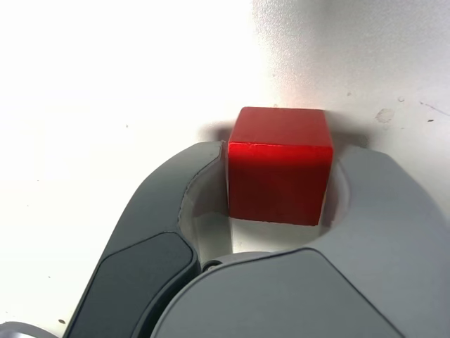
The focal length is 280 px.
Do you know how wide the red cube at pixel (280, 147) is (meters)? 0.037 m.
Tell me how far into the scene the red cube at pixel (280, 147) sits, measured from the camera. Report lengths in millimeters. 100 mm.
